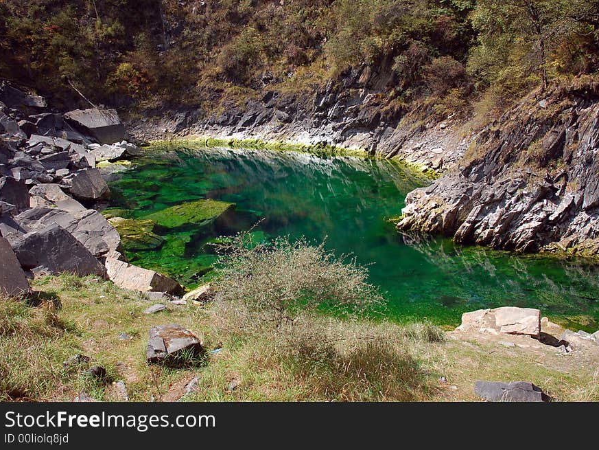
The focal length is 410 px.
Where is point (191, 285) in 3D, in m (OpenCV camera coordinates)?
(-3.21, 1.79, 12.06)

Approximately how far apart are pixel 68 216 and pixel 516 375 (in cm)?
1344

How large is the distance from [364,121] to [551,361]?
1174 inches

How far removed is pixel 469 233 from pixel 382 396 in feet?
37.9

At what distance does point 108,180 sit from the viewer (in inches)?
1087

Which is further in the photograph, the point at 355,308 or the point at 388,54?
the point at 388,54

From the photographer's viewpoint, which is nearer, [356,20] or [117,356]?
[117,356]

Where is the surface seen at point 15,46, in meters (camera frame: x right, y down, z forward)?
(-29.34, -18.43, 42.04)

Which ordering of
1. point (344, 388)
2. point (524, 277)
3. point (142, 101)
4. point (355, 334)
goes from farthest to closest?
point (142, 101), point (524, 277), point (355, 334), point (344, 388)

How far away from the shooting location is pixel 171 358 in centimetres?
592

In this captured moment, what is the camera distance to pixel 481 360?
7.07m

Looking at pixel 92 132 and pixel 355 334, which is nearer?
pixel 355 334

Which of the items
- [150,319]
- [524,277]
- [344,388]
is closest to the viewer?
[344,388]

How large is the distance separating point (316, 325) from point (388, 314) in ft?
17.6

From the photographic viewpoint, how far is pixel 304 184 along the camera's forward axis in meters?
26.3

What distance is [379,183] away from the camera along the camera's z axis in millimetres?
25113

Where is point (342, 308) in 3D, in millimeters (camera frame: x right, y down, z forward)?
(668, 1304, 6395)

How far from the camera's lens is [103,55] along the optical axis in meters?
48.4

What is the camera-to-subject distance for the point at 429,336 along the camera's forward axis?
792 cm

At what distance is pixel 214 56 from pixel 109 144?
730 inches

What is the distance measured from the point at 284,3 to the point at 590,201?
4350 cm

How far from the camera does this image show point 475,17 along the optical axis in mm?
23900

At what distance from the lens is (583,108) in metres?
14.9
